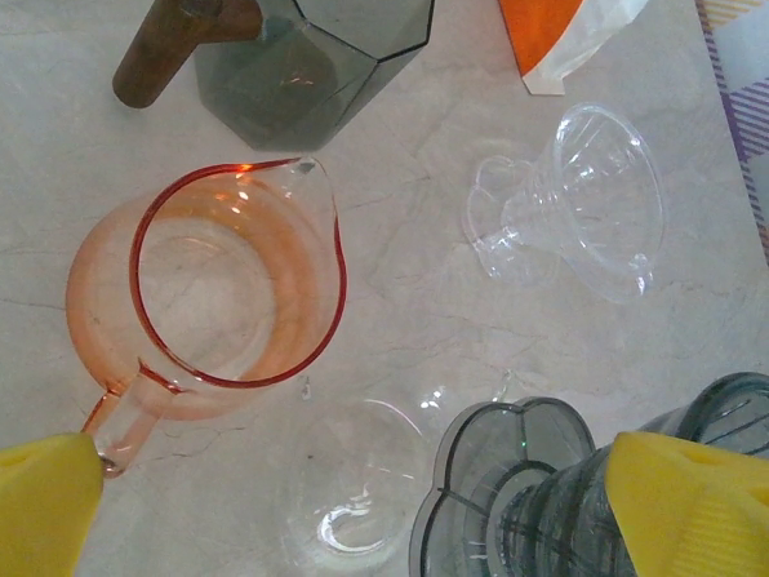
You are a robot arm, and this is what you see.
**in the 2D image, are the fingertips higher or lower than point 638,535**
higher

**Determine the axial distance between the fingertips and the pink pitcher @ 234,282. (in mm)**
roughly 157 mm

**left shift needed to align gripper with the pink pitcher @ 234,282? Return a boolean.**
true

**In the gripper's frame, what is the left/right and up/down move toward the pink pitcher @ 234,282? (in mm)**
58 mm to the left / 45 mm down

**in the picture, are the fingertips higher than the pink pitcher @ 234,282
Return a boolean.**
false

